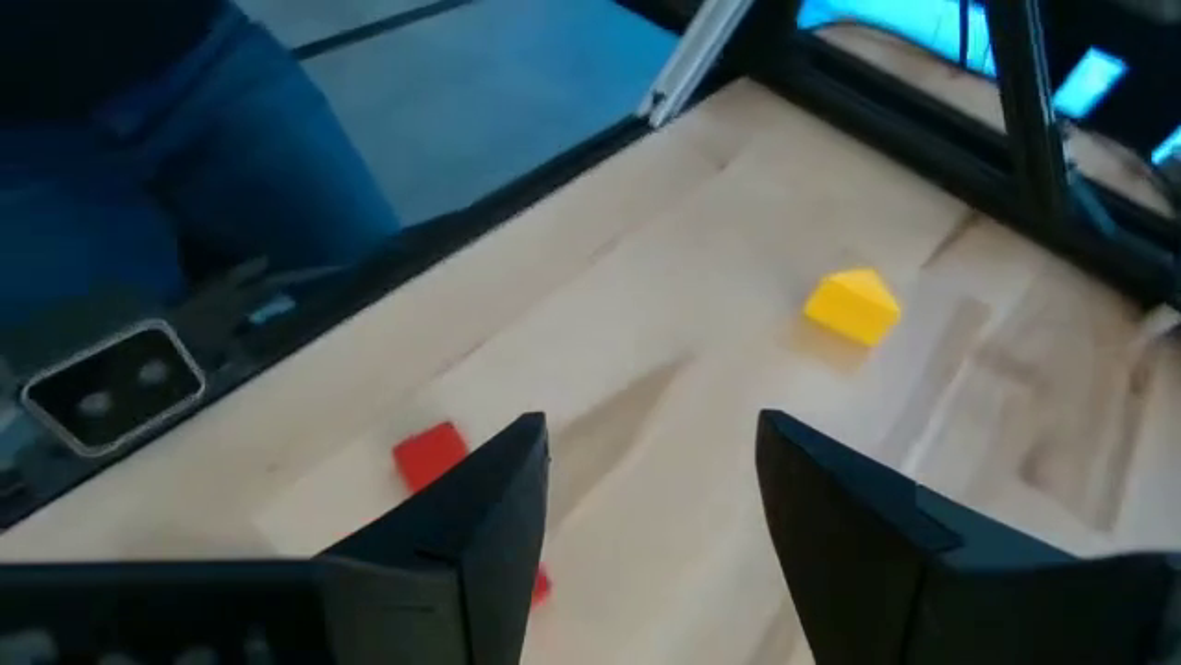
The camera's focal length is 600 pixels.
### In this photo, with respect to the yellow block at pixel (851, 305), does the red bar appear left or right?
left

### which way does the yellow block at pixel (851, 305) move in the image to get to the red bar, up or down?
down

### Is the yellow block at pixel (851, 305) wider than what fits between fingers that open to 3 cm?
yep

